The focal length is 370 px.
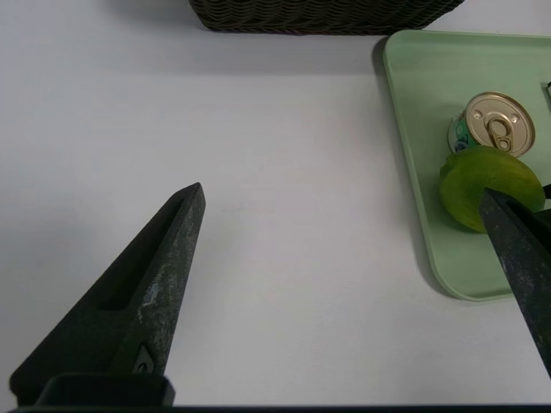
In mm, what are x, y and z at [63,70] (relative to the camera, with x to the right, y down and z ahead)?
(-172, -112, 320)

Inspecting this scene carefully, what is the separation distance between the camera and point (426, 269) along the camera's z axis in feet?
0.943

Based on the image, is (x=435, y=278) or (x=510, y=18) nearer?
(x=435, y=278)

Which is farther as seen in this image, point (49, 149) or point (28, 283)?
point (49, 149)

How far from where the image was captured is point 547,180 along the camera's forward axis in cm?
32.7

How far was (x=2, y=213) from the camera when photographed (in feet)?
0.898

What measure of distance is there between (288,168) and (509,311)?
0.215 m

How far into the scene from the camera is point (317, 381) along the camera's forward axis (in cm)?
25.3

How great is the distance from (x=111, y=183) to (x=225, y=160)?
8.6cm

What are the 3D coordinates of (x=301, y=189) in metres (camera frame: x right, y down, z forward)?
(0.022, -0.014, 0.302)

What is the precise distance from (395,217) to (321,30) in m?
0.194

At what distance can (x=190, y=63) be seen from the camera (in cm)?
33.5

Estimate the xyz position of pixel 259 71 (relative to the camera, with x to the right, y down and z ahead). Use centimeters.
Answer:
(-1.4, -12.3, 33.9)

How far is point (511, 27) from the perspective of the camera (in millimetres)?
398

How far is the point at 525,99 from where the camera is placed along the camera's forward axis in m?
0.359

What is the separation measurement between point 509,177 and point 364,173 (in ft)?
0.365

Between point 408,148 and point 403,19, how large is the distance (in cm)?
13.3

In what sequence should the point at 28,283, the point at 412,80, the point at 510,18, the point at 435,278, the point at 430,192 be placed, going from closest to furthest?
the point at 28,283 < the point at 435,278 < the point at 430,192 < the point at 412,80 < the point at 510,18

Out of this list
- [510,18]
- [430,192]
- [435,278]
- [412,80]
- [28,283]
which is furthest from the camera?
[510,18]

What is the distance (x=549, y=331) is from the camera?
0.082 m

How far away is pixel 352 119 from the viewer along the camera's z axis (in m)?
0.331

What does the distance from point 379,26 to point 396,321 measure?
276 millimetres

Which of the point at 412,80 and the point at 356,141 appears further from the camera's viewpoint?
the point at 412,80
